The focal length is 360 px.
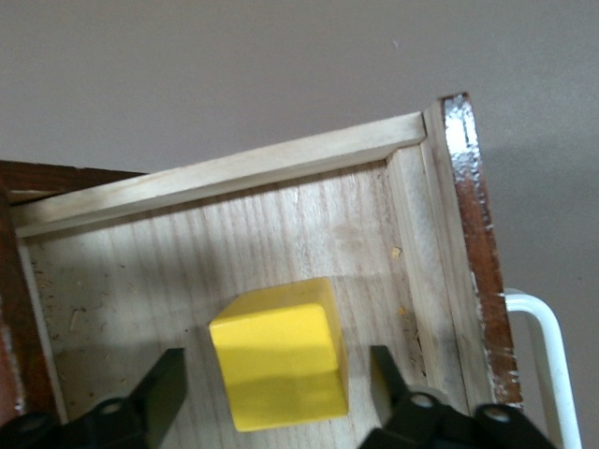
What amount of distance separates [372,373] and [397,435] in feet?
0.194

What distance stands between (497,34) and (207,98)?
0.775ft

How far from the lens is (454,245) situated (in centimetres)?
12.7

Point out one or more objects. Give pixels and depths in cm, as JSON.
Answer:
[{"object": "yellow block", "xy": [281, 352], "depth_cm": 14.1}]

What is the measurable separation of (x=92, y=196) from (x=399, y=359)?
168 millimetres

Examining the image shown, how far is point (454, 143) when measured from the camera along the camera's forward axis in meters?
0.115

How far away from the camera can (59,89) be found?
33.7cm

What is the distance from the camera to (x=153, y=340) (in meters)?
0.206

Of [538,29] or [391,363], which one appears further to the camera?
[538,29]

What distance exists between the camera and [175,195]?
6.21 inches

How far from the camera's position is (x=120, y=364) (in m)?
0.209

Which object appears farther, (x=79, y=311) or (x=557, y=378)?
(x=79, y=311)

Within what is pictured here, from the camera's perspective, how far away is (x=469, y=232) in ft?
0.382

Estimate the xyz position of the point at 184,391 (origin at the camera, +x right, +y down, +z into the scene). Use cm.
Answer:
(-4.9, 6.9, 15.0)

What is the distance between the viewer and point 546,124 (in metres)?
0.271

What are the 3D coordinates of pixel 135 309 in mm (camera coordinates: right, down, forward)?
(-95, 48, 206)

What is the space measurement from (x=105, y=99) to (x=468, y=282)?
0.343m

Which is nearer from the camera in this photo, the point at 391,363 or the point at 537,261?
the point at 391,363
